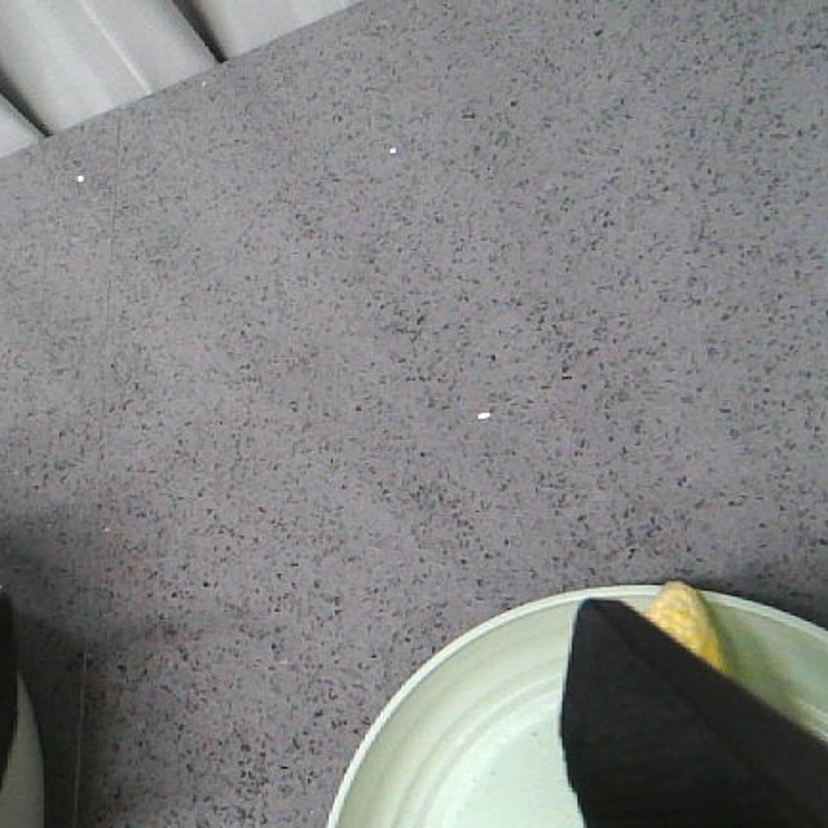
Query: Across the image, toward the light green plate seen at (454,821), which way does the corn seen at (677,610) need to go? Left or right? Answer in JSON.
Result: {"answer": "left"}
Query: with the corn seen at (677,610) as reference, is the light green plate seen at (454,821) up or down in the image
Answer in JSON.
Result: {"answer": "down"}
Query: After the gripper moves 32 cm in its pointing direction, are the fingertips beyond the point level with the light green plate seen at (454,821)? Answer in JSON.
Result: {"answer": true}
